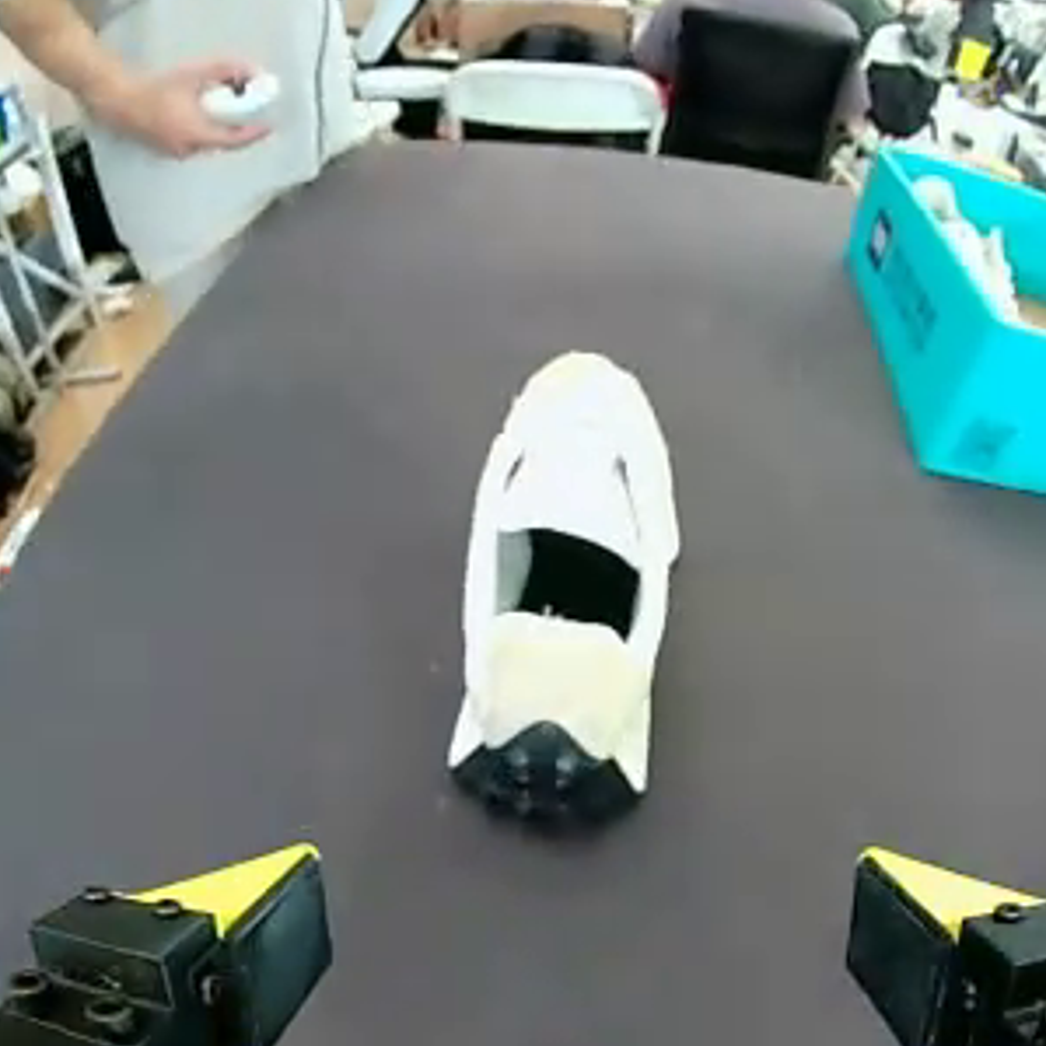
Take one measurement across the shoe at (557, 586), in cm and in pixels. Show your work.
Real size: about 8.8 cm
Edge pixels: (465, 574), (666, 601)
Size in pixels = sqrt((666 - 465)^2 + (601 - 574)^2) = 203 px
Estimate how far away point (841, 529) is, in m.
0.47
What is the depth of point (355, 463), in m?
0.47
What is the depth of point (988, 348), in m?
0.42
